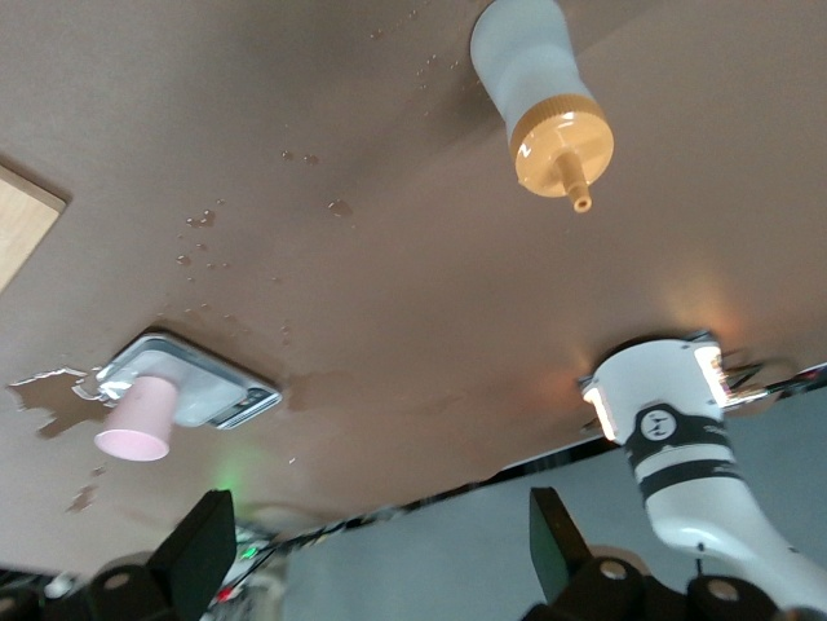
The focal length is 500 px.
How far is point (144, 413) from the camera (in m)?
0.581
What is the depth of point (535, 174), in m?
0.274
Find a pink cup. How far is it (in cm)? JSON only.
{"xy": [138, 426], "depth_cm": 56.4}
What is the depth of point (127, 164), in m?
0.444
